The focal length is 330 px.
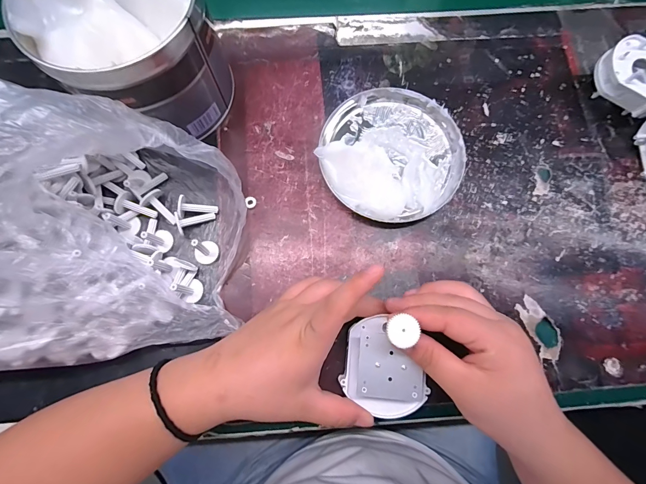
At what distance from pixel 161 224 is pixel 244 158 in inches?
3.68

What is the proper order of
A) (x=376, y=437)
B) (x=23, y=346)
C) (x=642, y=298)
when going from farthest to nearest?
(x=376, y=437) > (x=642, y=298) > (x=23, y=346)

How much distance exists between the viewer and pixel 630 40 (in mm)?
300

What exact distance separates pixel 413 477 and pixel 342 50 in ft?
1.439

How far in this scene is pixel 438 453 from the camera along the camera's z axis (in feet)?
1.362

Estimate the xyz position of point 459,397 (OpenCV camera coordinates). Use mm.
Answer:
(83, 95, 202)

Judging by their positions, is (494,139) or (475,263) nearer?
(475,263)

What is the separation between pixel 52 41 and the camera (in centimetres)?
24.0

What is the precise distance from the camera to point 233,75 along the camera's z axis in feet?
1.060

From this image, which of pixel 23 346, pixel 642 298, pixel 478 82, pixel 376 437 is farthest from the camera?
pixel 376 437

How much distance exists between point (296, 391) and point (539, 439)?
14.8 centimetres

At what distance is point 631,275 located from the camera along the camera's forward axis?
0.283 metres

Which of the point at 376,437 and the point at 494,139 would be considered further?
the point at 376,437

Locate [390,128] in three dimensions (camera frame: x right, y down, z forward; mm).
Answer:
(64, -108, 314)

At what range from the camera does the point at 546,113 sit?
0.319 m

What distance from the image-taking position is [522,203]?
0.298 m

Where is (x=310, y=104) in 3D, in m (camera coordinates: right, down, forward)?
(-0.012, -0.134, 0.320)

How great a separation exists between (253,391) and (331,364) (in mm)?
80

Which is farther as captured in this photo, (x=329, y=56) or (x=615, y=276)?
(x=329, y=56)

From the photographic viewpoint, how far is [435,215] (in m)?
0.296

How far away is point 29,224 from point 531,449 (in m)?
0.350

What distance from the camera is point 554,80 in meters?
0.329

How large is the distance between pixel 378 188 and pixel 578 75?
0.248 meters
